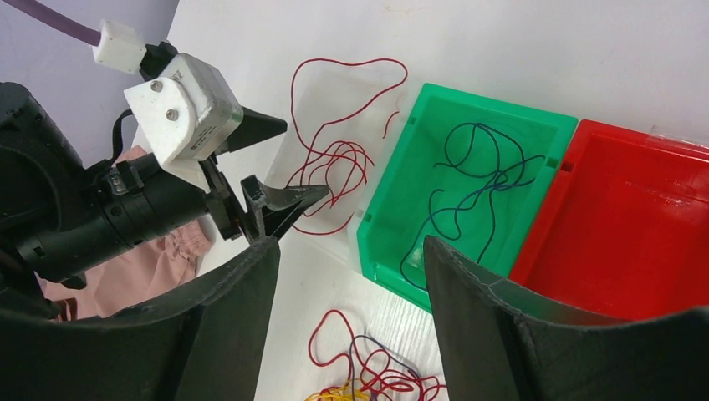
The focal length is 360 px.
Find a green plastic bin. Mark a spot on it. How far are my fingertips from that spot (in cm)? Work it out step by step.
Where the fingertips would meet: pixel (348, 242), depth ~ 15.0 cm
Green plastic bin: pixel (446, 108), depth ~ 29.9 cm
Forward = object depth - fingertip depth = 29.9 - 15.0 = 14.9 cm
Right of the fingertips ~ 8.0 cm
Down from the fingertips ~ -9.5 cm
Total distance = sqrt(forward**2 + right**2 + down**2) = sqrt(14.9**2 + 8.0**2 + (-9.5)**2) = 19.4 cm
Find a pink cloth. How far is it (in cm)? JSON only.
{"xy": [155, 266], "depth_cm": 48.6}
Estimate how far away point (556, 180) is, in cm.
24.3
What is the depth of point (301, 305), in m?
0.414
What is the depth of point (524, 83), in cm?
34.2
